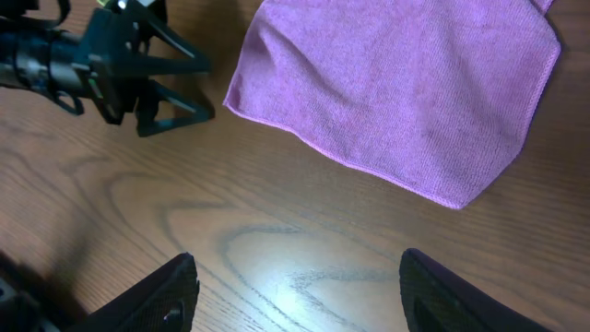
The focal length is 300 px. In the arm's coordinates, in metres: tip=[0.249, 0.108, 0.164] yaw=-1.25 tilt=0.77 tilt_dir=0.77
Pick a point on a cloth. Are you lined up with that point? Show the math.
Cloth: at (402, 81)
Spot straight below the gripper: (374, 254)
Gap right in the image ≈ 0.035 m
Gap up in the image ≈ 0.152 m
Image right, in the arm's axes = (cos(yaw), sin(yaw)) = (cos(-1.25), sin(-1.25)) = (0.315, -0.949)
Image up, in the arm's axes = (-sin(yaw), cos(yaw)) = (0.949, 0.315)
Move = gap right * image right + gap up * image up = 0.035 * (0.315, -0.949) + 0.152 * (0.949, 0.315) = (0.155, 0.015) m
New position = tip + move = (0.249, 0.108) + (0.155, 0.015) = (0.404, 0.123) m
Length of the move = sqrt(0.155^2 + 0.015^2) = 0.156 m
Lined up (within 0.02 m)? 0.156 >= 0.02, so no
